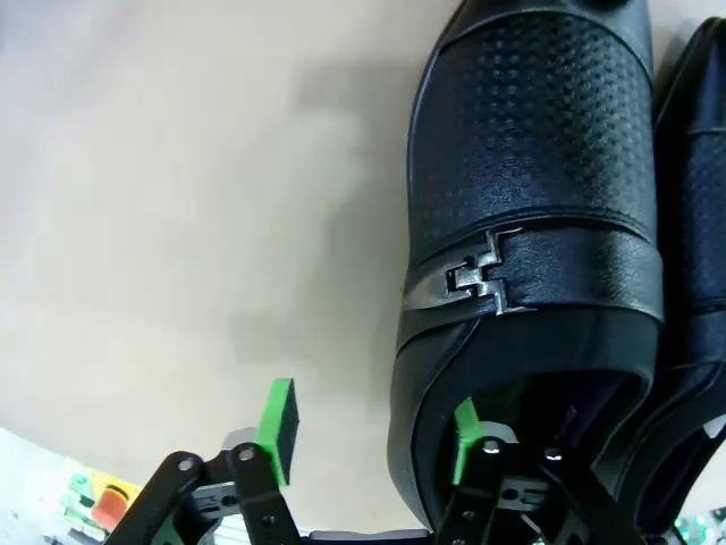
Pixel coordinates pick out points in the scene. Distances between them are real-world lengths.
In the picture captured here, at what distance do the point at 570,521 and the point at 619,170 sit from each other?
0.096 metres

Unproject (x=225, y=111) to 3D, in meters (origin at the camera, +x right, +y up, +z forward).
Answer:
(-0.058, 0.070, 0.156)

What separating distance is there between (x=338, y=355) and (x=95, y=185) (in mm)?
147

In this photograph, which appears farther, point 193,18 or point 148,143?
point 148,143

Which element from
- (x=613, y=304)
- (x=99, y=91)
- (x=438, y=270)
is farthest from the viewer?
(x=99, y=91)

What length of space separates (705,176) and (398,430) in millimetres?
163

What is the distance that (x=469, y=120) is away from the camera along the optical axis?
0.405ft

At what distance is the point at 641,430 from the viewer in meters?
0.141

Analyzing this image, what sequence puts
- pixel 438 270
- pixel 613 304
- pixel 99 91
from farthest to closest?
pixel 99 91 → pixel 438 270 → pixel 613 304

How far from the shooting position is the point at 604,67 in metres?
0.106

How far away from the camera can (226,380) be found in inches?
8.15

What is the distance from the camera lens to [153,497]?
7.8 cm

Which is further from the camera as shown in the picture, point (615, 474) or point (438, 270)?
point (615, 474)

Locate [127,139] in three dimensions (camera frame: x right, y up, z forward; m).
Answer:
(-0.106, 0.063, 0.158)

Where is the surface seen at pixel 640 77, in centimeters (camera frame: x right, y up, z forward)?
(9.9, 7.2, 11.0)

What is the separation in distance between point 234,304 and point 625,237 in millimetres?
165

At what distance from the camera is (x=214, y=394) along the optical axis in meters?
0.211

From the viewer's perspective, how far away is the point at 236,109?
15.6cm

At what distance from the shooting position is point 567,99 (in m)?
0.106

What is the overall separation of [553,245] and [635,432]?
11.2 cm

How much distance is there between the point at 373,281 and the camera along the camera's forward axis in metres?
0.187

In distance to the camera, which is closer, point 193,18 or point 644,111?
point 644,111

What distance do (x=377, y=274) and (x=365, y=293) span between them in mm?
11
